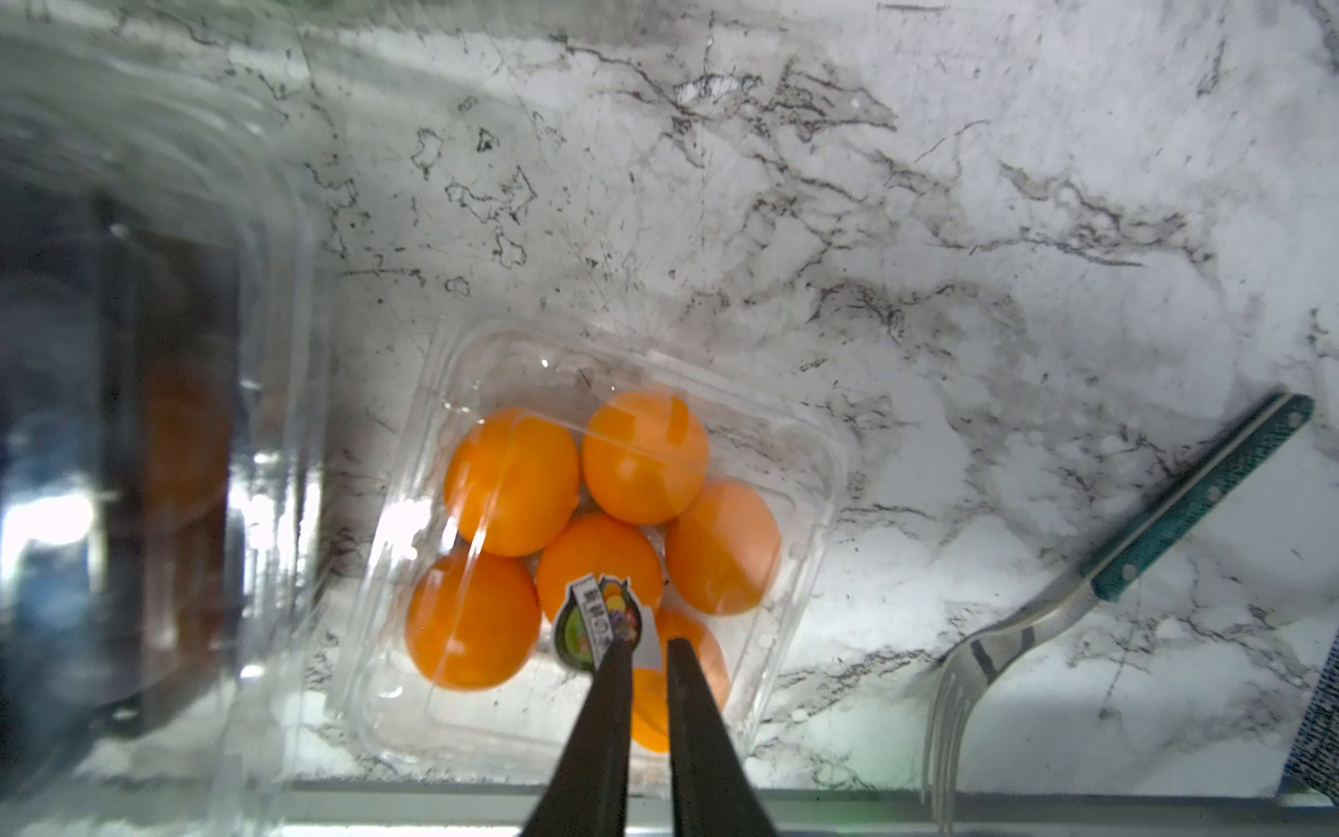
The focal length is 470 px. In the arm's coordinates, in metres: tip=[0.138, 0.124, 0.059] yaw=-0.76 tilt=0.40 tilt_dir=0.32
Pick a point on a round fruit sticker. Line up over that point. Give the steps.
Round fruit sticker: pixel (599, 623)
Spot straight below the gripper: (637, 611)
Error right in the picture ≈ -0.009 m
Error up in the picture ≈ 0.000 m
Picture right, in the arm's axes = (cos(yaw), sin(yaw)) = (cos(-0.76), sin(-0.76)) = (0.725, -0.689)
Picture up, in the arm's axes = (-sin(yaw), cos(yaw)) = (0.689, 0.725)
Move = error right · picture right + error up · picture up = -0.009 · (0.725, -0.689) + 0.000 · (0.689, 0.725) = (-0.007, 0.006) m
New position = tip + move = (0.138, 0.124) + (-0.007, 0.006) = (0.131, 0.130) m
Length of the move = √((-0.007)² + 0.006²) = 0.009 m
Lined up before the move (within 0.02 m)? 0.009 < 0.02, so yes
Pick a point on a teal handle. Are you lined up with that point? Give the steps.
Teal handle: pixel (1171, 519)
Spot straight below the gripper: (637, 611)
Error right in the picture ≈ 0.216 m
Error up in the picture ≈ 0.001 m
Picture right, in the arm's axes = (cos(yaw), sin(yaw)) = (cos(-0.76), sin(-0.76)) = (0.725, -0.689)
Picture up, in the arm's axes = (-sin(yaw), cos(yaw)) = (0.689, 0.725)
Move = error right · picture right + error up · picture up = 0.216 · (0.725, -0.689) + 0.001 · (0.689, 0.725) = (0.157, -0.148) m
New position = tip + move = (0.138, 0.124) + (0.157, -0.148) = (0.295, -0.024) m
Length of the move = √(0.157² + (-0.148)²) = 0.216 m
Lined up (within 0.02 m)? 0.216 ≥ 0.02, so no
